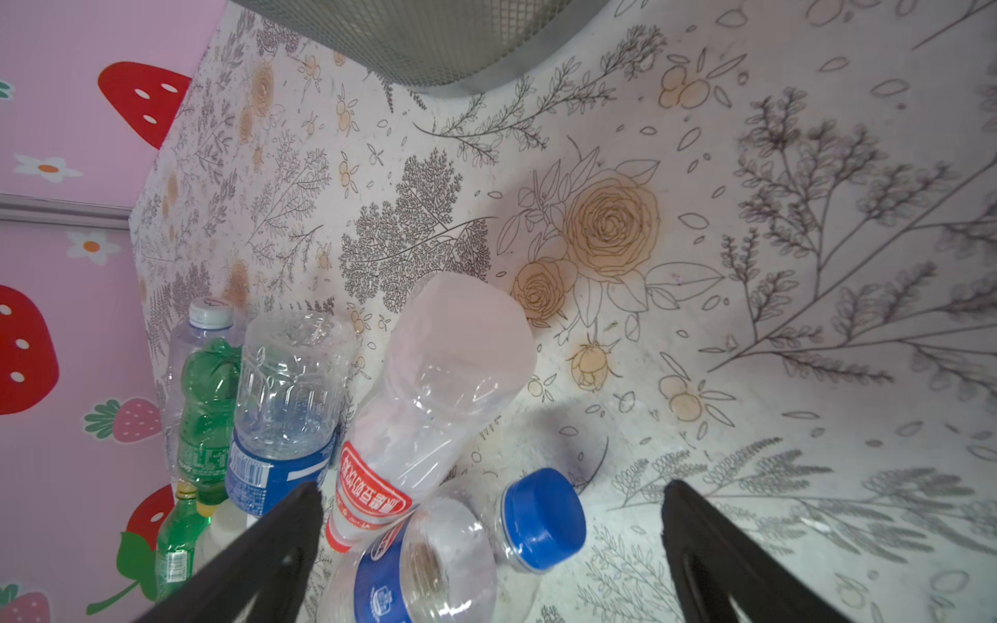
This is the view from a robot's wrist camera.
### If the arm on the image's left takes whichever of the two is further left, which does it take, the blue-capped bottle near (458, 563) or the green soda bottle near (209, 379)?
the green soda bottle

### Were the blue-capped bottle near (458, 563) swapped with the green soda bottle near (209, 379), would the blue-capped bottle near (458, 563) move toward the right side of the frame?
no

